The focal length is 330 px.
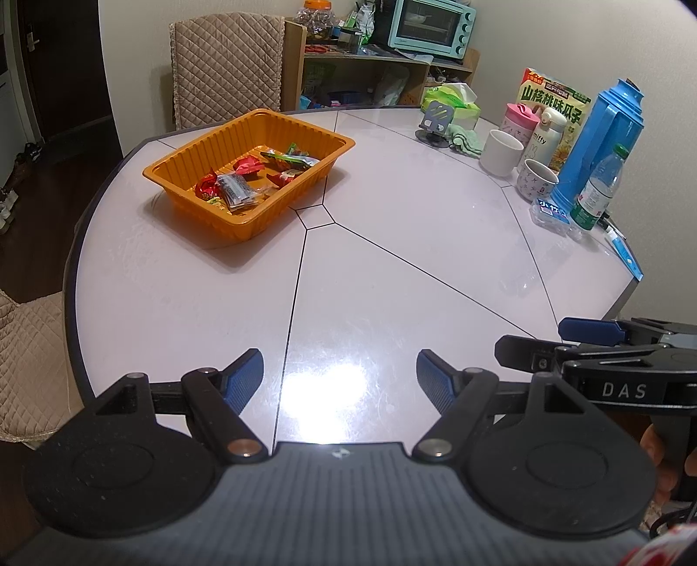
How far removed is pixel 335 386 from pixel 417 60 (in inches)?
53.47

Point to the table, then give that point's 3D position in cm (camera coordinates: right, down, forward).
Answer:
[391, 279], at (6.7, 0.6, 41.9)

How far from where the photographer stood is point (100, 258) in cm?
37.0

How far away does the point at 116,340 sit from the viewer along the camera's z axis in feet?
1.00

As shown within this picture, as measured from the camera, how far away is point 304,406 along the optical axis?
302 mm

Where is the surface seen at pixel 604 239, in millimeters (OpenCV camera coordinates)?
(640, -87, 589)

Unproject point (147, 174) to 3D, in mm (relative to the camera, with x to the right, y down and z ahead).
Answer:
(-276, -144, 390)

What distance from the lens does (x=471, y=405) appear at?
0.07 m

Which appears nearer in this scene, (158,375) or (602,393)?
(602,393)

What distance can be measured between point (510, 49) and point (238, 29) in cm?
115.8

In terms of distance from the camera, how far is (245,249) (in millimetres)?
416

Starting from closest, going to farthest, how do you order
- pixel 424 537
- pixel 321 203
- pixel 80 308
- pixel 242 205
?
pixel 424 537 < pixel 80 308 < pixel 242 205 < pixel 321 203

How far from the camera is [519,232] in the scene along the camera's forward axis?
53.1 cm

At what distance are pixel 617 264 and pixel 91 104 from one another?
11.024 ft

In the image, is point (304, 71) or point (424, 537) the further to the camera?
point (304, 71)

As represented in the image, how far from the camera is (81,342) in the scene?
292 millimetres

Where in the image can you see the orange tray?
[209,217]

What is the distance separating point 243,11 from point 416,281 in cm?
133.9

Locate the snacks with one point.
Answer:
[244, 178]

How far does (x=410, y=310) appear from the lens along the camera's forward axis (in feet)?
1.29
